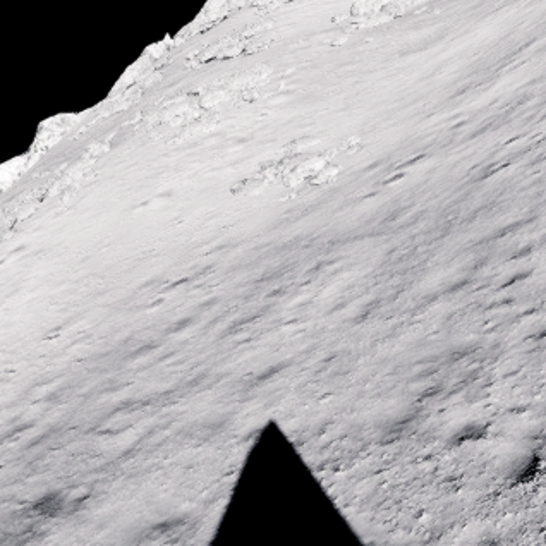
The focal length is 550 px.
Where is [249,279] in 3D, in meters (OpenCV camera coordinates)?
(-0.70, 0.27, 16.97)

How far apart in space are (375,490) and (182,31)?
67.8 meters

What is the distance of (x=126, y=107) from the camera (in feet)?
134

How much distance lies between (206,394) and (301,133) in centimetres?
1642

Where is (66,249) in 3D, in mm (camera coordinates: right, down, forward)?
(-9774, -948, 26545)

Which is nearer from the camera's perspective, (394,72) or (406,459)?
(406,459)

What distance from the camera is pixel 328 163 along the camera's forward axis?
71.7 feet

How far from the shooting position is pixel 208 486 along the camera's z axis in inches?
371

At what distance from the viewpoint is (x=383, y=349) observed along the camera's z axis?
10640 millimetres

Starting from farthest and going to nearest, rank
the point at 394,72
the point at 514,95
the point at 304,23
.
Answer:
1. the point at 304,23
2. the point at 394,72
3. the point at 514,95

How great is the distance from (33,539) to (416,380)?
8.12 m

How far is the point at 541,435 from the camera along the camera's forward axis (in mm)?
6959

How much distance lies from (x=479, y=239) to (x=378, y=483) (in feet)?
22.6

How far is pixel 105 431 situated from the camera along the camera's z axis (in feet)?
42.9

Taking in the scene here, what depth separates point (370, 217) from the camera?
16.7 metres

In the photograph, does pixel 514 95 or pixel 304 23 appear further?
pixel 304 23

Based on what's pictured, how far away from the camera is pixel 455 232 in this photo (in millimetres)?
13331

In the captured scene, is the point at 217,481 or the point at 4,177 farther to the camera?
the point at 4,177

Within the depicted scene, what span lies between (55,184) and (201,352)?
22489 mm

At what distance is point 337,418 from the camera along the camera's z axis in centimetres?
944

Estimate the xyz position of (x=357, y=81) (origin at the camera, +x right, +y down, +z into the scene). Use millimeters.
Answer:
(4220, -9223, 28317)

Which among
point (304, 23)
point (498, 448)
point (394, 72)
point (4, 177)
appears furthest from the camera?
point (4, 177)

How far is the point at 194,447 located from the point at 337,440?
3.30 m
